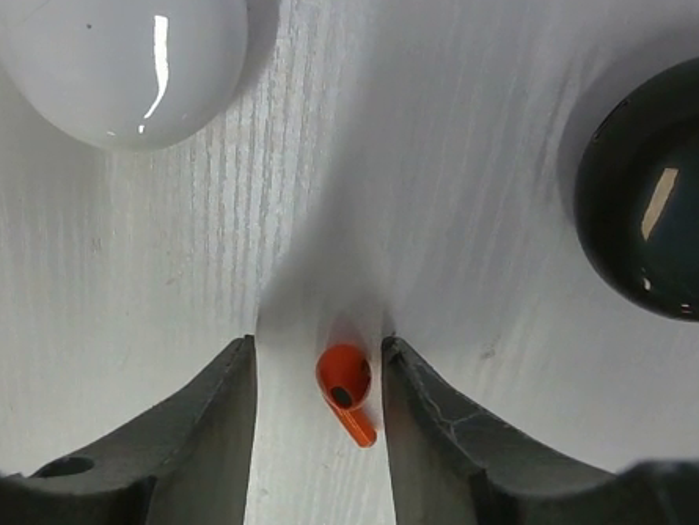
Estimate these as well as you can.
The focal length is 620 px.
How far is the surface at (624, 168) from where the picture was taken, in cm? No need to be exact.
11 cm
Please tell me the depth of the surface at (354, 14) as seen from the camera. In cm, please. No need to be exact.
12 cm
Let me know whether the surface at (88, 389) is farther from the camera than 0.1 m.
Yes
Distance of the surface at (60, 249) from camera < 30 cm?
Yes
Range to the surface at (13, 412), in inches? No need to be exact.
7 in
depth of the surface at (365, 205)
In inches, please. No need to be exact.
5 in
